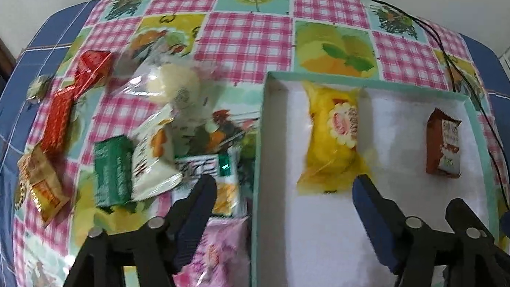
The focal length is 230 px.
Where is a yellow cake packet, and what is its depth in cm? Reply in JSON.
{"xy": [334, 162], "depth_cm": 17.3}
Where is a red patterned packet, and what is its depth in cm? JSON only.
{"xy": [93, 66], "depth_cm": 19.5}
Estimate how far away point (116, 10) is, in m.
0.297
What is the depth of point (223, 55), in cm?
26.2
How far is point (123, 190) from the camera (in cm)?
15.9
